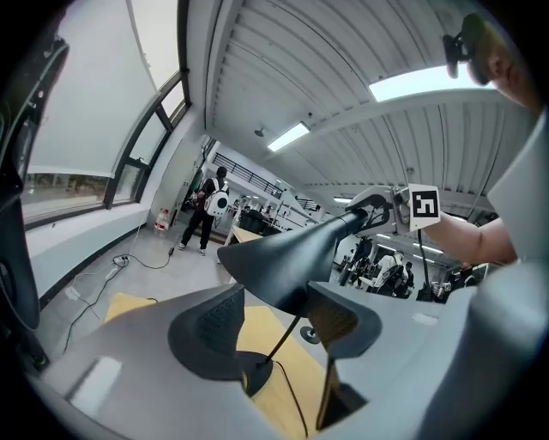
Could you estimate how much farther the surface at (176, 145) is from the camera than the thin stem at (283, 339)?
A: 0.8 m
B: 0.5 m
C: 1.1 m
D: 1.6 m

D: 1.6 m

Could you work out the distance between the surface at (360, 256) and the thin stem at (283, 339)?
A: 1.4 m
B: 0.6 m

A: 1.4 m

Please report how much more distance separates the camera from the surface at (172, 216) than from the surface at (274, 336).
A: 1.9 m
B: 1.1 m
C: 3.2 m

A: 1.9 m

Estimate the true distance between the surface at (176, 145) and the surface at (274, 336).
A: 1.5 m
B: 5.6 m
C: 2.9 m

C: 2.9 m

